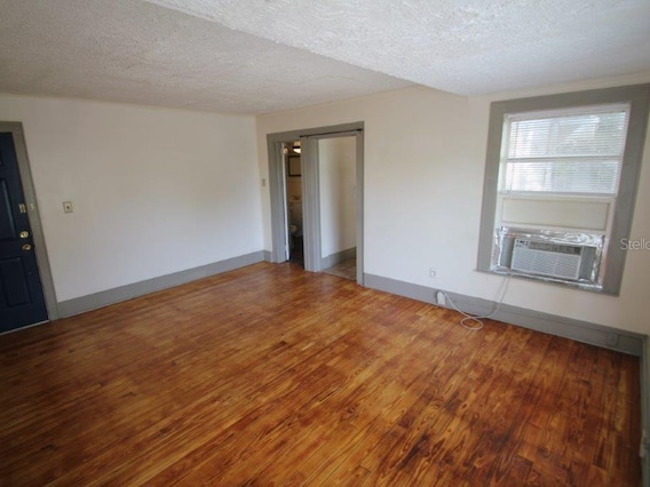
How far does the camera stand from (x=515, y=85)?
2.91 meters

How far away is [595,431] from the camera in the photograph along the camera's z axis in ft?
6.91

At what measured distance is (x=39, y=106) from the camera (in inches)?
140

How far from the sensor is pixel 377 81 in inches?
134

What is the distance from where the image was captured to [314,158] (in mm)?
5018

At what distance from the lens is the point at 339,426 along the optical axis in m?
2.18

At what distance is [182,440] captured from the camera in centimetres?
211

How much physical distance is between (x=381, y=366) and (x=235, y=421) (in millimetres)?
1222

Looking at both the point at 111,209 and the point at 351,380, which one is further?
the point at 111,209

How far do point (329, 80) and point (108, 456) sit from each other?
3.39m

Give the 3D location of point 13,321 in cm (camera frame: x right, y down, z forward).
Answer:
(-337, 85, 363)

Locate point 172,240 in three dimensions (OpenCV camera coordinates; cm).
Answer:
(-218, -4, 482)

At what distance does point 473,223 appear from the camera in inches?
141

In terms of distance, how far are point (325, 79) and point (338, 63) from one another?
526mm

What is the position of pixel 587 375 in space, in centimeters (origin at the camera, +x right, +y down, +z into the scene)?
(203, 102, 265)

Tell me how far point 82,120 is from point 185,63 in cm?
209

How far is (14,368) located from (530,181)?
16.3 feet

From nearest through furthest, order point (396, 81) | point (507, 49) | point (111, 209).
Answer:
point (507, 49) < point (396, 81) < point (111, 209)

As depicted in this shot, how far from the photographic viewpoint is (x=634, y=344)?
2883mm

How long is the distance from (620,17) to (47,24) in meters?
2.93

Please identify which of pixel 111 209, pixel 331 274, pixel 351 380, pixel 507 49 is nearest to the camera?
pixel 507 49

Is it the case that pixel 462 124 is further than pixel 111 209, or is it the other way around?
pixel 111 209

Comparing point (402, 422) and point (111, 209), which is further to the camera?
point (111, 209)
